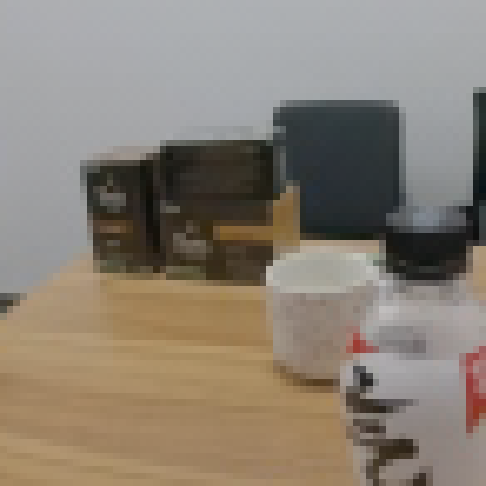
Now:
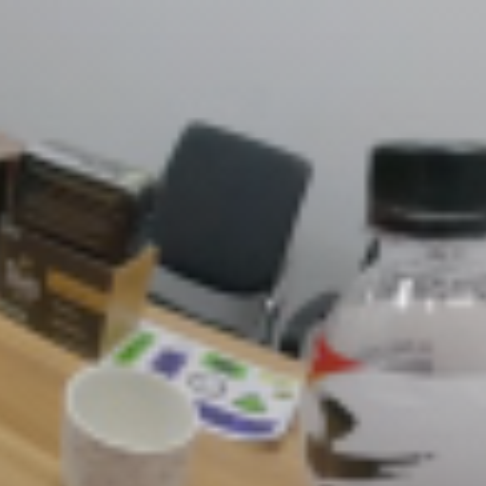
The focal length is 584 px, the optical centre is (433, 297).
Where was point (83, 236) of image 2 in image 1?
[237, 186]
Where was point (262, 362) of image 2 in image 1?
hidden
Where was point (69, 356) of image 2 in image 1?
[249, 287]
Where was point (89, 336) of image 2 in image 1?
[263, 264]
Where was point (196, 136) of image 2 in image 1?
[289, 113]
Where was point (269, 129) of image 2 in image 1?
[349, 88]
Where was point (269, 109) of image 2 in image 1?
[342, 71]
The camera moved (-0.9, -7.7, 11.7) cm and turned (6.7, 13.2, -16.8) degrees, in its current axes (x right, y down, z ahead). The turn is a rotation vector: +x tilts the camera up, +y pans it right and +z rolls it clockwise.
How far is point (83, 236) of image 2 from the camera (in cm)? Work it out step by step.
Match in image 1: (237, 186)
Lens distortion: too large to triangulate
Estimated depth ≈ 44.2 cm
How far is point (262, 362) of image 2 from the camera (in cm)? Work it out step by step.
Match in image 1: hidden, so can't triangulate
Estimated depth ≈ 61.3 cm
